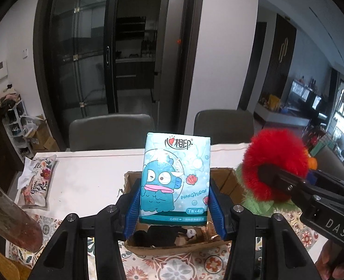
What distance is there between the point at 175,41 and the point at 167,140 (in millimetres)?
1442

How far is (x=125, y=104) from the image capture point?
2583 mm

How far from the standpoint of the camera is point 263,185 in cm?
10.6

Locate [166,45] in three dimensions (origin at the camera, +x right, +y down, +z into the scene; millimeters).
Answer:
(-52, -937, 1183)

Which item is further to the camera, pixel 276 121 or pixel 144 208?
pixel 276 121

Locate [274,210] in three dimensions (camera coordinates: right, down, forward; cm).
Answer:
(10.2, 6.8, 10.1)

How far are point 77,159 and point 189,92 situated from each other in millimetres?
1118

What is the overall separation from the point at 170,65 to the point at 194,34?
44.6 cm

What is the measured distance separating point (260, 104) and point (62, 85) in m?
3.058

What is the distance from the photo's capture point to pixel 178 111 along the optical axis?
4.902ft

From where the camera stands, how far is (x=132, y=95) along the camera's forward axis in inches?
117.33

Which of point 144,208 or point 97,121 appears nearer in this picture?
point 144,208

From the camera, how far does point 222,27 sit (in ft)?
3.012

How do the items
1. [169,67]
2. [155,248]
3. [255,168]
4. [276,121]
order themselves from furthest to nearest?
[276,121] → [169,67] → [155,248] → [255,168]

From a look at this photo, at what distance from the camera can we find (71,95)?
1.168m

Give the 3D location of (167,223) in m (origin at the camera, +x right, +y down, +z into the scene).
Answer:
(-0.003, 0.059, 0.089)

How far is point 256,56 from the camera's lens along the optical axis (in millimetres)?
2136

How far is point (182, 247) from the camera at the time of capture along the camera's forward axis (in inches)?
6.39

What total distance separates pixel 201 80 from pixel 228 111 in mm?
723

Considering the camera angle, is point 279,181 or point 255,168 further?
point 255,168

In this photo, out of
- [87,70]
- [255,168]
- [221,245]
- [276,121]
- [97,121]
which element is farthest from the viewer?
[276,121]

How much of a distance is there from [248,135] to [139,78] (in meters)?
2.811

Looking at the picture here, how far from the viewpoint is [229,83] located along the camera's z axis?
1.284 metres
